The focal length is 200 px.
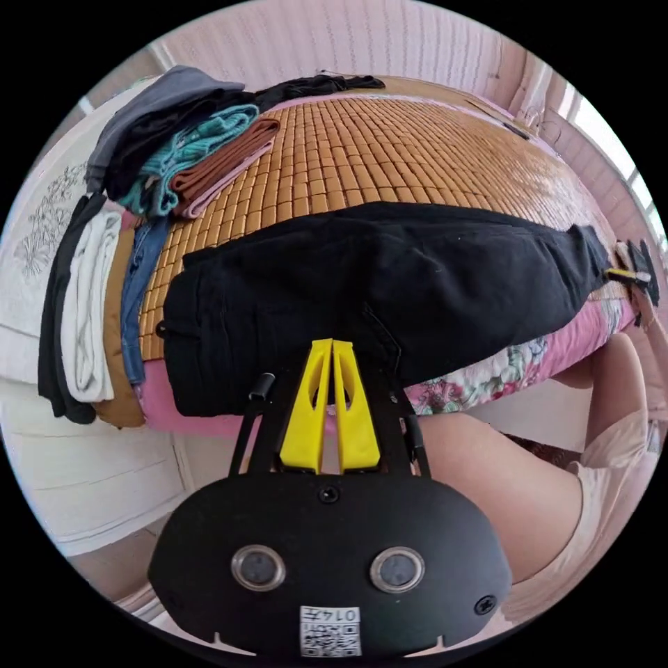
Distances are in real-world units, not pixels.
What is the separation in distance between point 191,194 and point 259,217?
0.176 meters

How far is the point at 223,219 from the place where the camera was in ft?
0.949

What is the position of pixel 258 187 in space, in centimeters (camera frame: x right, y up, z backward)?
(-15.3, 30.3, -29.9)

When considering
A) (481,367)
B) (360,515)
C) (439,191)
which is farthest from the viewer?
(439,191)

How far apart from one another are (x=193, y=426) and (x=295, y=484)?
312mm

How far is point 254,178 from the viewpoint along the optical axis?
311mm

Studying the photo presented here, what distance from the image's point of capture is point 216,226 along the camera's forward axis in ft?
0.944

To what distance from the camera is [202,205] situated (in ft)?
0.963

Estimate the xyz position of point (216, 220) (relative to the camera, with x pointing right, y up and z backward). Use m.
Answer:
(-0.229, 0.229, -0.292)

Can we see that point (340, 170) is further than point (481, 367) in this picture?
Yes

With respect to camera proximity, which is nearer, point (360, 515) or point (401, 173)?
point (360, 515)

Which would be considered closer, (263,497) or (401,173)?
(263,497)

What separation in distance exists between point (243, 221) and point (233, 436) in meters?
0.352

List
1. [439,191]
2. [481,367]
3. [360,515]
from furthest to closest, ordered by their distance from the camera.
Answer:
[439,191]
[481,367]
[360,515]

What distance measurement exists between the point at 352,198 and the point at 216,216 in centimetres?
26.3

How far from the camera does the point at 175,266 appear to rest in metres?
0.282

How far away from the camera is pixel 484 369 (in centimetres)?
21.1

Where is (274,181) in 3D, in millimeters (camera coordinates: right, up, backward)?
(-121, 313, -298)

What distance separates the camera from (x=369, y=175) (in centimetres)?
27.9

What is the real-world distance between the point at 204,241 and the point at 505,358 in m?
0.524

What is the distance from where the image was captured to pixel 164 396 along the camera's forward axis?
243 millimetres

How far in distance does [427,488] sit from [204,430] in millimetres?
330

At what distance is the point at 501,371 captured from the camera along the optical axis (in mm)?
211
